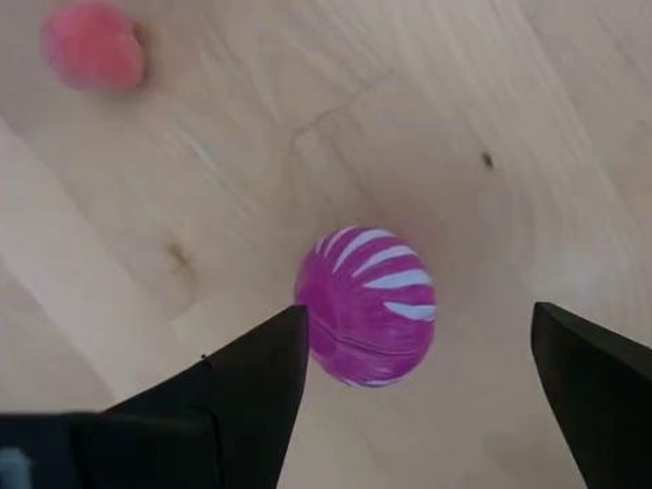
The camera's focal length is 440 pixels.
- gripper lateral delta to the ball at (x=364, y=283) (centimeters; count right as positive): -1.3
- forward distance from the jaw tips along the tool axis to the ball at (x=364, y=283) (centimeters): 1.9
